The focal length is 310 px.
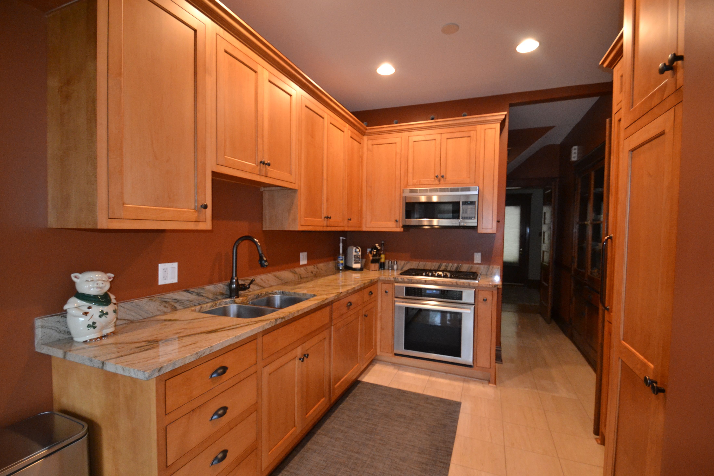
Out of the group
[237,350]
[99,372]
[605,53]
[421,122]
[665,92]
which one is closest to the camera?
[665,92]

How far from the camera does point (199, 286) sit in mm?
1930

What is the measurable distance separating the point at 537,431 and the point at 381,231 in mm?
2361

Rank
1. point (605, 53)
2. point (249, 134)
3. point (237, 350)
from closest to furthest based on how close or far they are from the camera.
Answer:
point (237, 350)
point (249, 134)
point (605, 53)

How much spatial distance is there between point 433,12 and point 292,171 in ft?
4.63

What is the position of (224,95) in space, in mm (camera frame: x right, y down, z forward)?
(-712, -768, 1672)

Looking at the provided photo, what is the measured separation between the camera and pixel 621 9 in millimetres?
1936

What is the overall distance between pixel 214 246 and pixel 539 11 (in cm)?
261

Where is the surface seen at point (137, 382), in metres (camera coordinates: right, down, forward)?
(-0.74, 0.49, 1.06)

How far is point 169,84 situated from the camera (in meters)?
1.37

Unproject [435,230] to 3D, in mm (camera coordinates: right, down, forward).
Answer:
(921, -90, 3628)

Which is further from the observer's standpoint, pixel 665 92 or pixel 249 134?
pixel 249 134

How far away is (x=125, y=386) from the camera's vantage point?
3.55ft

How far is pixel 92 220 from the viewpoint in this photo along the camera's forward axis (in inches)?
45.3

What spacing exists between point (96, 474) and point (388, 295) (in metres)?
2.37

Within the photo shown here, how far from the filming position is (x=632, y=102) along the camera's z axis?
3.74 ft

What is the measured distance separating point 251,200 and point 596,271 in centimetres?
360

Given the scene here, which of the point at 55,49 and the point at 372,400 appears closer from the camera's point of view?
the point at 55,49

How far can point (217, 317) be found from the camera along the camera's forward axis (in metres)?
1.61

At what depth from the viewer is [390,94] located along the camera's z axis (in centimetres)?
336

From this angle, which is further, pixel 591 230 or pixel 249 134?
pixel 591 230

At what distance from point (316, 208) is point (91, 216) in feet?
5.40

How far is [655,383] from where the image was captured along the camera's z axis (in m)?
0.91
